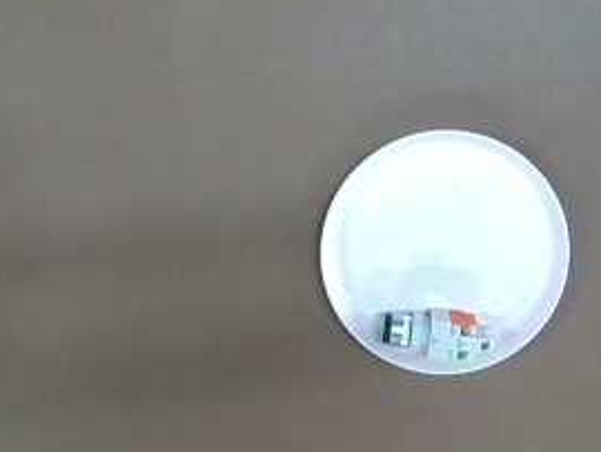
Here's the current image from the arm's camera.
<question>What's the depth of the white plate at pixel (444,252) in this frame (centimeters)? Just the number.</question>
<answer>65.3</answer>
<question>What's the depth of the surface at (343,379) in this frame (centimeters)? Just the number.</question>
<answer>67.6</answer>
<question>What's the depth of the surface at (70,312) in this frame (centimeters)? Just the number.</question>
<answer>68.8</answer>
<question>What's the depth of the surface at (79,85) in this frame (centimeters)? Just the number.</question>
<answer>66.1</answer>
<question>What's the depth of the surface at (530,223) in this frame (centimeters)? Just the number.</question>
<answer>64.0</answer>
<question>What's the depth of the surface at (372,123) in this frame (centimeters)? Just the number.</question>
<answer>64.5</answer>
